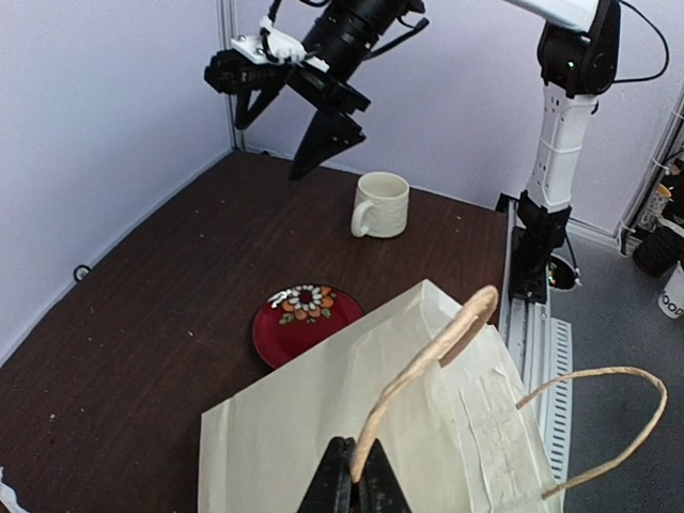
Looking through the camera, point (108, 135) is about 54.7 cm away.
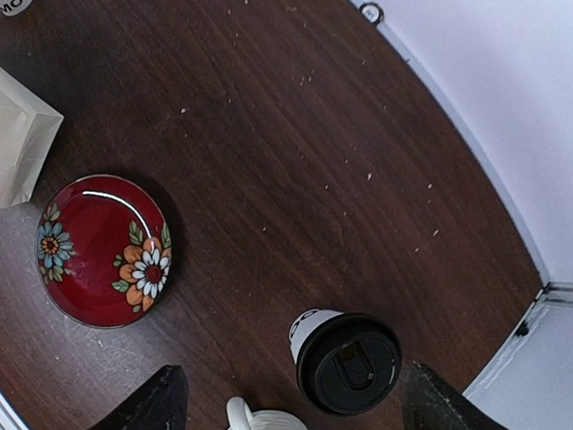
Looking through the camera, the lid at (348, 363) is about 22.7 cm away.
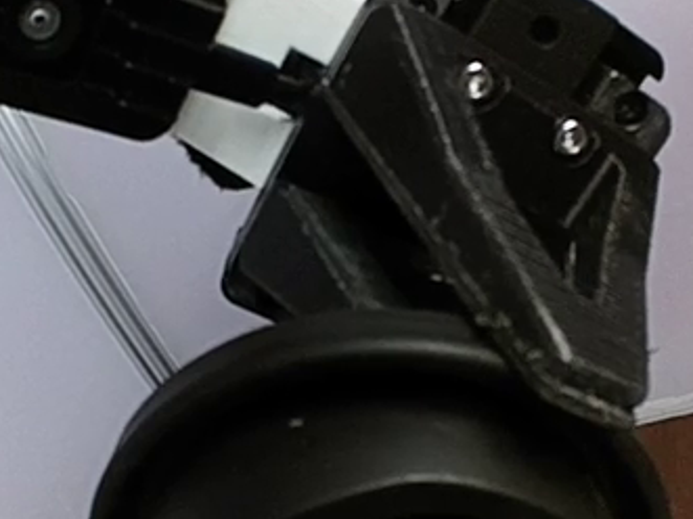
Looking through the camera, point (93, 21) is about 11.5 cm away.
